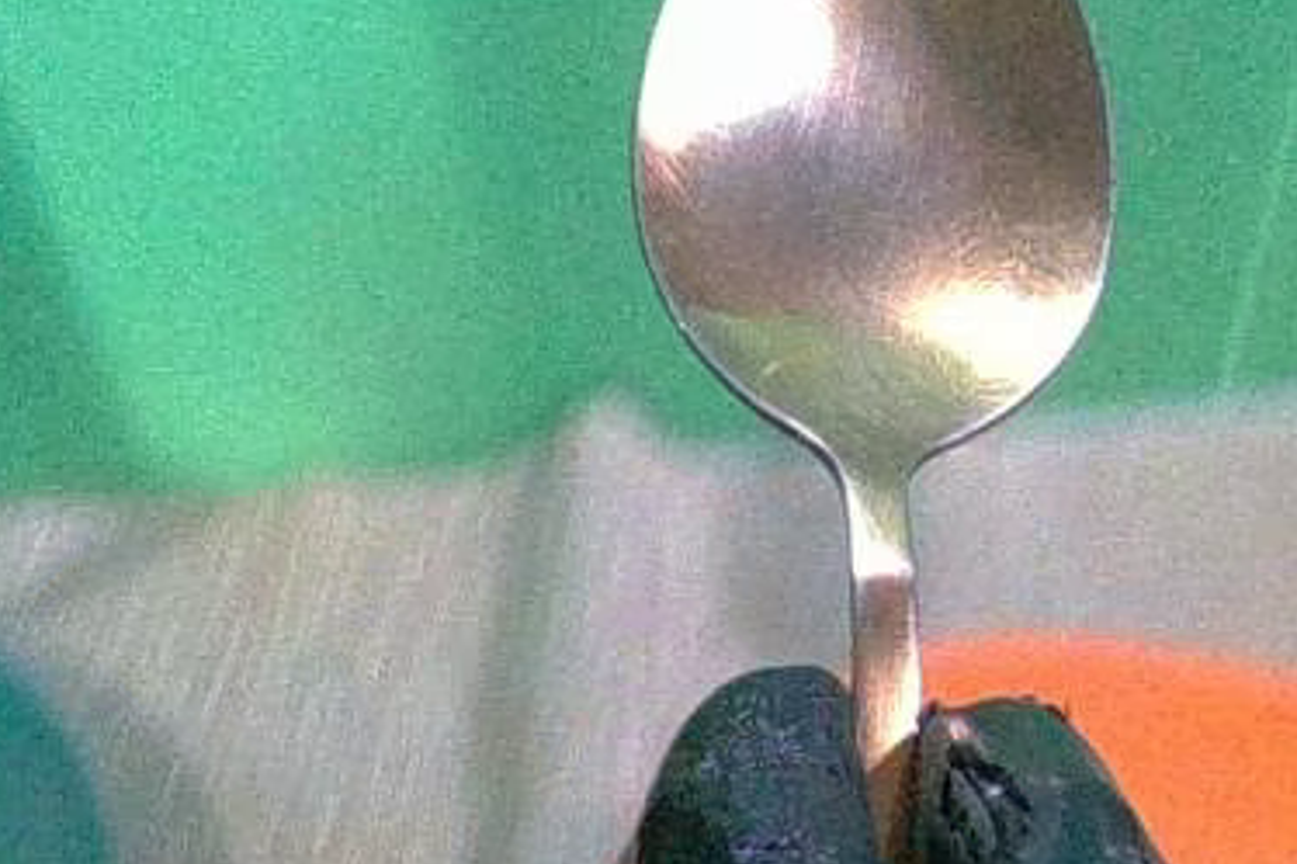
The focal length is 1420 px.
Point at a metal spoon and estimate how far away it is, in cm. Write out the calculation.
Location: (868, 175)
Edges: (697, 351), (1113, 168)
Span in pixels = √((1113 − 697)² + (351 − 168)²) = 454 px
Real span ≈ 4.0 cm
Distance = focal length × real span ÷ span in pixels = 1420 × 4.0 ÷ 454 = 12.5 cm
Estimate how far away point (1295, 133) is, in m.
0.276
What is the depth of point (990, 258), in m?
0.122
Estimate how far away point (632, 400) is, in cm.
29.5
